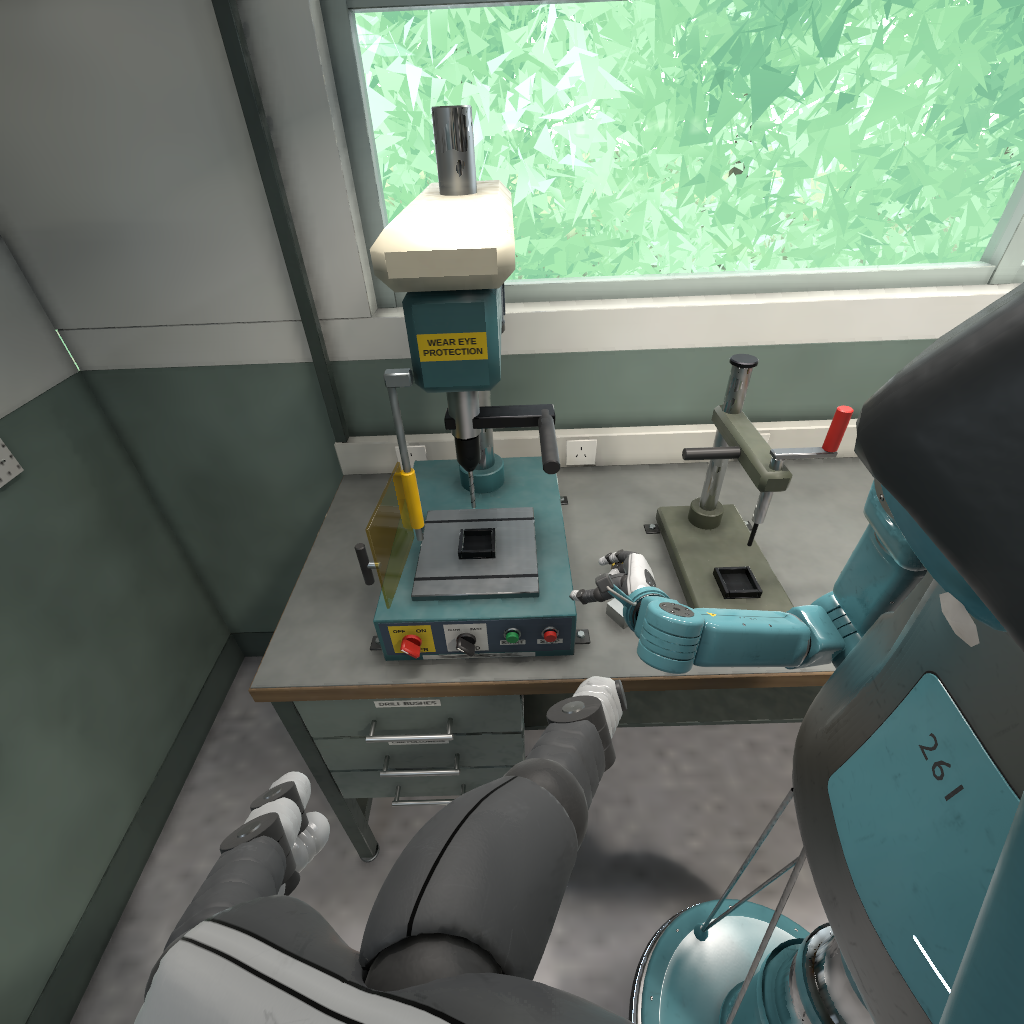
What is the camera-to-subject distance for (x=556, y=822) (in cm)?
10.6

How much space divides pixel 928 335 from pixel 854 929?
133.6 cm

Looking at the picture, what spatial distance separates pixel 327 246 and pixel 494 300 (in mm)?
671

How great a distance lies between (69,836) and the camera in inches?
47.32

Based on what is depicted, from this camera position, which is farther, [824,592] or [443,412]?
[443,412]

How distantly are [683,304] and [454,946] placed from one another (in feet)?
4.329

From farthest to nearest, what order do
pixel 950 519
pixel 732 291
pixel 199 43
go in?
pixel 732 291, pixel 199 43, pixel 950 519

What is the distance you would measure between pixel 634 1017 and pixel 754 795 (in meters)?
0.715

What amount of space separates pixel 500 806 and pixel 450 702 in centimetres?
89.1

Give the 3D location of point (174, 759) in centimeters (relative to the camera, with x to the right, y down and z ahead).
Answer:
(-102.6, 75.3, 156.1)

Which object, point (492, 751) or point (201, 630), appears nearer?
point (492, 751)

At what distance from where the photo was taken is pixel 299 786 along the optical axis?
18.0 cm

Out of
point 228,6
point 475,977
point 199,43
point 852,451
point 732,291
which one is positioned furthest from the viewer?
point 852,451

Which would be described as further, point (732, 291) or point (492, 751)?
point (732, 291)

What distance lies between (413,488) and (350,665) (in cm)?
35.9

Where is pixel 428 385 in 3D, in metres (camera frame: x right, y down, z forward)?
(-0.115, -0.174, 0.705)

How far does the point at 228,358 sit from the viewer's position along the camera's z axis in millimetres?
1262

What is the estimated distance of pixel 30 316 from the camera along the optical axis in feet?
3.777

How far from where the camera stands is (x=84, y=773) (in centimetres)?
124.8

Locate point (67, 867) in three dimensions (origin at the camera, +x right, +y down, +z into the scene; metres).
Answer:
(-1.034, 0.827, 1.194)

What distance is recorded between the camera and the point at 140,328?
1215mm

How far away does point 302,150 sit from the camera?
1007 millimetres

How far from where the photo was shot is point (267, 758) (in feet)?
5.444
